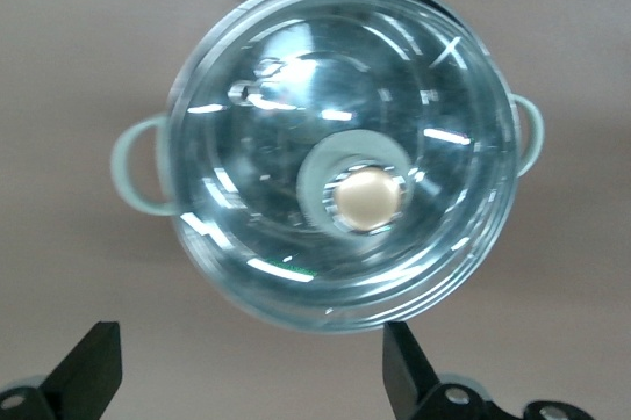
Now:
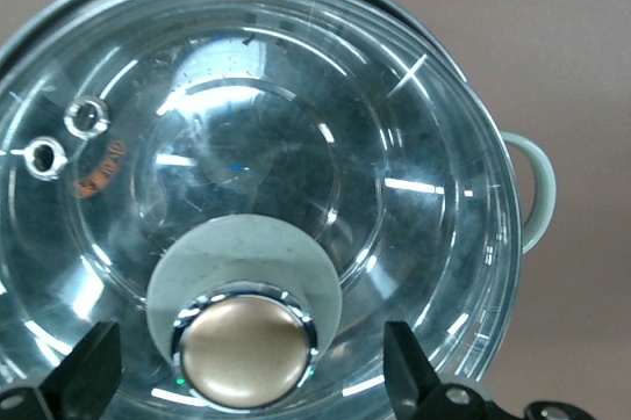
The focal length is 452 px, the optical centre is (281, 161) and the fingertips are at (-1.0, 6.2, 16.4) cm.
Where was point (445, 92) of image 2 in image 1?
[473, 62]
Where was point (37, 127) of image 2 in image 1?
[235, 70]
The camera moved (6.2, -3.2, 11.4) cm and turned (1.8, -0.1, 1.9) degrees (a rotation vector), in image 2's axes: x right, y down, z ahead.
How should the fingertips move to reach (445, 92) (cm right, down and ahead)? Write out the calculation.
Same point in image 1: (473, 62)
Lens distortion: small, but the shift is too small to rely on once the turn is undone
Depth by eye: about 16.6 cm
Right of the camera = (x - centre x) * depth / focal length = (445 - 281) * 16.6 / 452 = 6.0 cm
Down from the camera = (y - centre y) * depth / focal length = (92 - 161) * 16.6 / 452 = -2.5 cm
From the fingertips = (right, down, depth) - fingertips = (6.0, -2.5, 16.6) - (-1.0, 6.2, 16.4) = (7.0, -8.7, 0.2) cm
Would closing now pinch that exact spot? no
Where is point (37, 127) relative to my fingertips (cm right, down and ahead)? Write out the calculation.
Same point in image 1: (235, 70)
Lens distortion: small
Without the rotation = (235, 70) rotated by (-1.8, 0.1, -1.9) degrees = (233, 86)
Disparity in x = 233 - 37 = 196 px
Pixels from centre = 233 - 281 = -48 px
Depth = (focal length * move right - pixels from centre * move ahead) / disparity = (452 * 6.2 - (-48) * 11.4) / 196 = (2802.4 - (-547.2)) / 196 = 3349.6 / 196 = 17.1 cm
Right of the camera = (x - centre x) * depth / focal length = (37 - 281) * 17.1 / 452 = -9.2 cm
Down from the camera = (y - centre y) * depth / focal length = (127 - 161) * 17.1 / 452 = -1.3 cm
From the fingertips = (right, down, depth) - fingertips = (-9.2, -1.3, 17.1) - (-1.0, 6.2, 16.4) = (-8.2, -7.5, 0.7) cm
Would closing now pinch that exact spot? no
